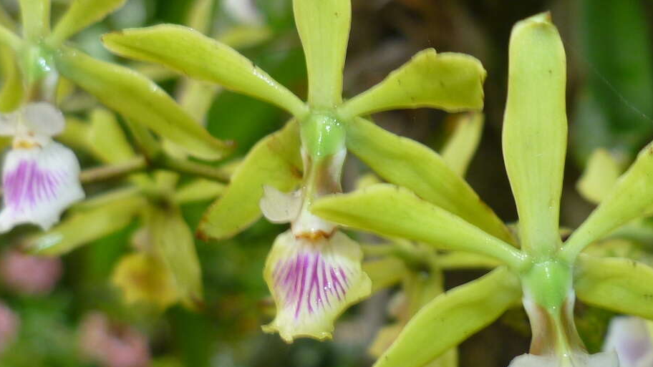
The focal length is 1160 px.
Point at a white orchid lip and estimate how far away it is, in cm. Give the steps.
Position in the image: (34, 168)
Endpoints: (33, 102), (39, 227)
Apparent span = √((39 - 33)² + (227 - 102)²) = 125 px
Physical span ≈ 1.2 cm
Depth = focal length × physical span / apparent span = 1160 × 1.2 / 125 = 11.1 cm
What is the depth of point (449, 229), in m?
0.098
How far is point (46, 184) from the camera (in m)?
0.110
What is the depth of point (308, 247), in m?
0.103
